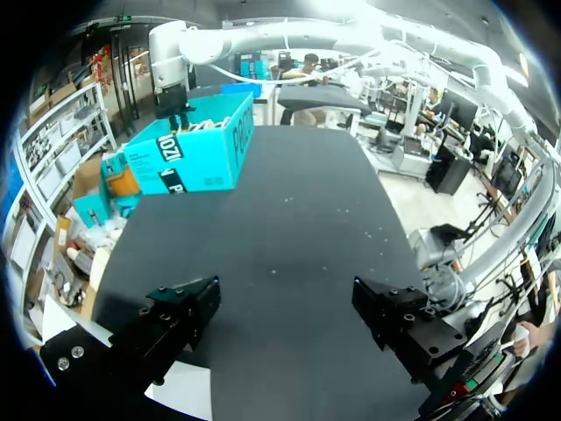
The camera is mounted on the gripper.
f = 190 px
[request] What's the camera depth reading for point (x=246, y=326)?
[reply] It's 23 centimeters away.
[request] Please verify whether the lens is less than 97 centimeters from point (x=439, y=166). True or false?
[reply] false
[request] What's the distance to point (x=393, y=100) from the camera position?
[reply] 265 centimeters, roughly.
[request] Point (x=434, y=192) further away than point (x=199, y=216)? True or false?
[reply] true
[request] How far is it from point (x=372, y=104) over to point (x=199, y=216)?
[reply] Best guess: 367 centimeters.
[request] Estimate depth: point (x=372, y=104).
[reply] Estimated at 278 centimeters.
[request] I want to know how far point (x=246, y=326) is from point (x=439, y=166).
[reply] Somewhere around 232 centimeters.
[request] In this photo, does point (x=195, y=162) lie less than 20 centimeters from the point the shot was taken from? True or false?
[reply] false
